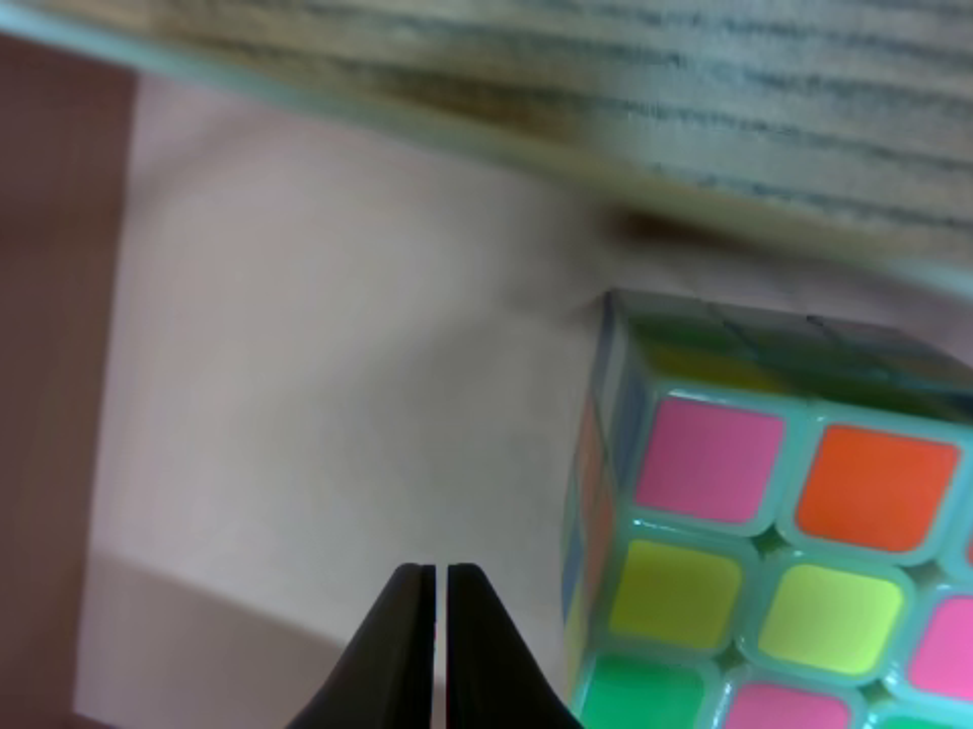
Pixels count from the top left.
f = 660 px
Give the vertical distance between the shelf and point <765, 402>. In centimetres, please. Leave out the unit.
5.7
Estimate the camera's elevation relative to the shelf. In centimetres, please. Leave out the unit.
13.4
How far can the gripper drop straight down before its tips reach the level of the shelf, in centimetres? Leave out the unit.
5.5
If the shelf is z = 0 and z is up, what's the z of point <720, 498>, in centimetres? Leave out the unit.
5.7
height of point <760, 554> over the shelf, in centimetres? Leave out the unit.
5.7
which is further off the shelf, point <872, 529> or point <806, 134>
point <872, 529>
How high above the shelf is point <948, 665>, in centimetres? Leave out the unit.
5.7
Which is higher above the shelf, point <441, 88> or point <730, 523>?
point <730, 523>
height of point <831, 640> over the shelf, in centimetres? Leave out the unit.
5.7
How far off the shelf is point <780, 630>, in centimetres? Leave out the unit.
5.7
